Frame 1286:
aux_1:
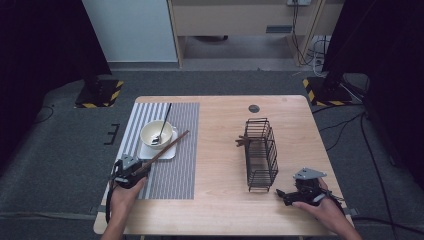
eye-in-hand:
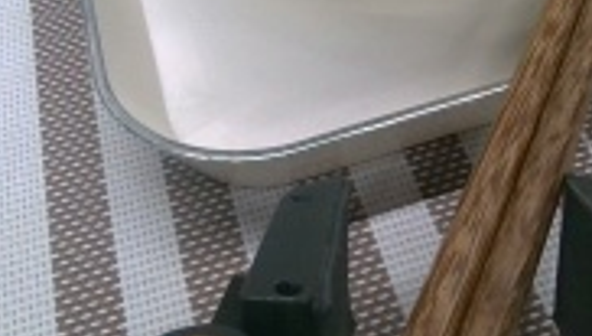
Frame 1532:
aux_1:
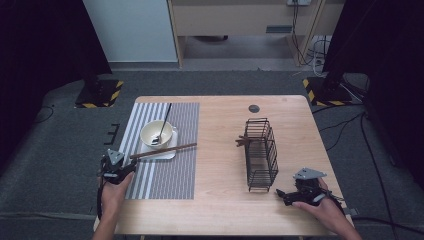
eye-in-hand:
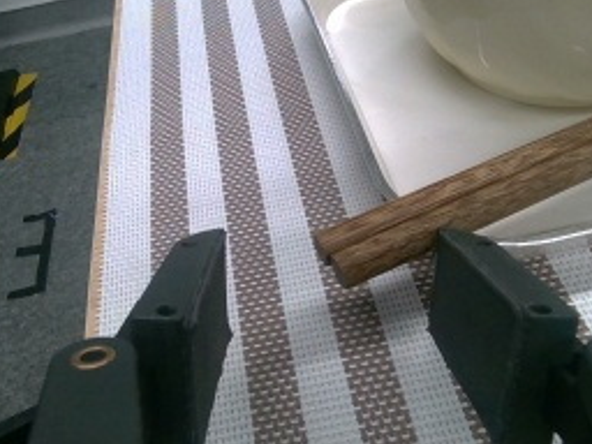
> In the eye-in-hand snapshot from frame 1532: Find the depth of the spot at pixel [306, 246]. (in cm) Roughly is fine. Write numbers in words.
Fourteen centimetres.
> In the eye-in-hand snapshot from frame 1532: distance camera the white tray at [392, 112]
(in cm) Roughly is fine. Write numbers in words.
Seventeen centimetres.
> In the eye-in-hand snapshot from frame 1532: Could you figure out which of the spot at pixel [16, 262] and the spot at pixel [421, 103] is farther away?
The spot at pixel [16, 262].
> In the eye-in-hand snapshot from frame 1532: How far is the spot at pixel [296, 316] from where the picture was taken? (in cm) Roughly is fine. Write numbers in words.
Thirteen centimetres.
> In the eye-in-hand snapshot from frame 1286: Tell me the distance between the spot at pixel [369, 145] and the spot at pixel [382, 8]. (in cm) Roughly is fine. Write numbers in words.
Five centimetres.
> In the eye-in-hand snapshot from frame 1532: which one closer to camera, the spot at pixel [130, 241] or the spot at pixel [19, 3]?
The spot at pixel [130, 241].
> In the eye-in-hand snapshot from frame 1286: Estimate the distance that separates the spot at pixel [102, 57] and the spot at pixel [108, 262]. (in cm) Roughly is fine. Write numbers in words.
Four centimetres.
